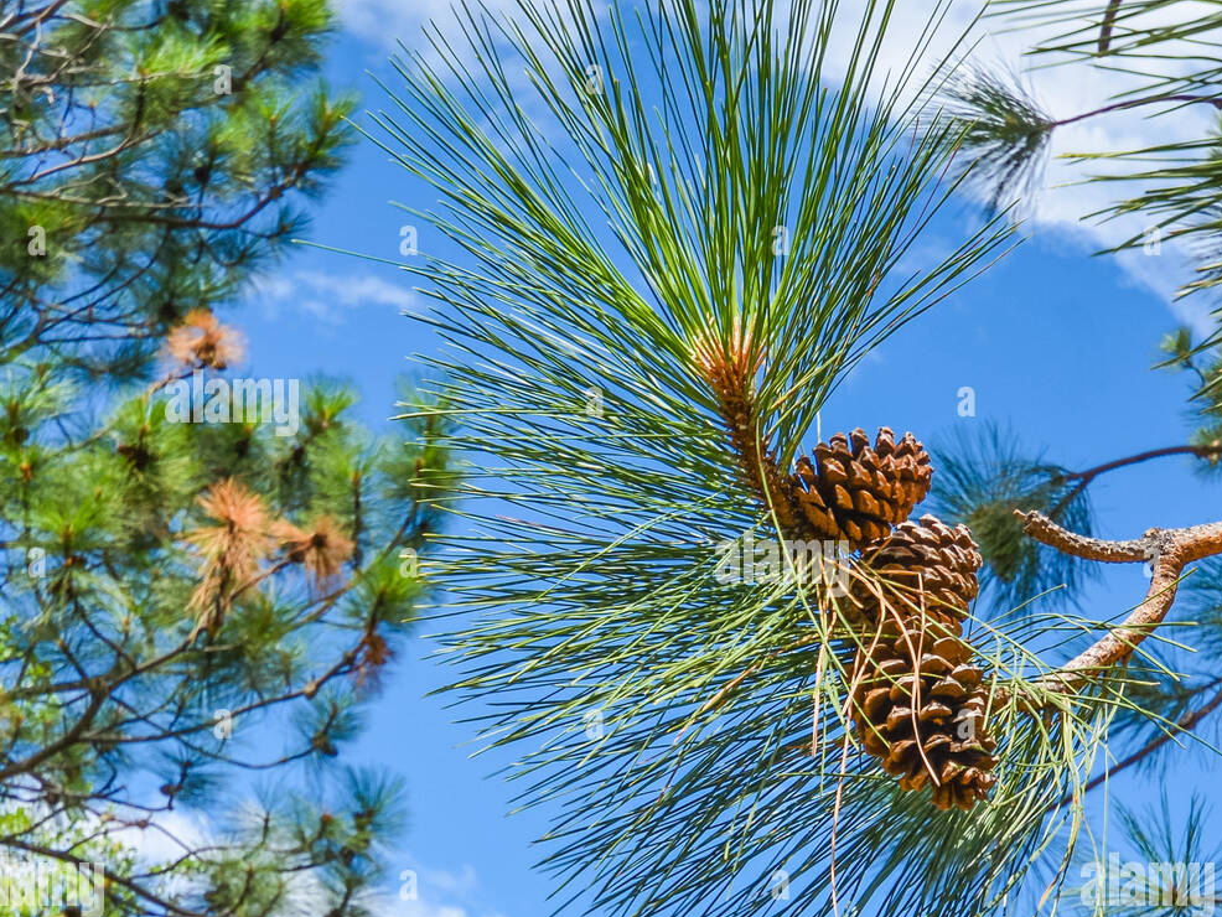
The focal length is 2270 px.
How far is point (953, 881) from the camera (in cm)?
129.2
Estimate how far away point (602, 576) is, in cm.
127.9
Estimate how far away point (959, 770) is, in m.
1.137
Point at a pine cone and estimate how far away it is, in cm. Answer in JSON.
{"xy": [927, 719], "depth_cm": 115.4}
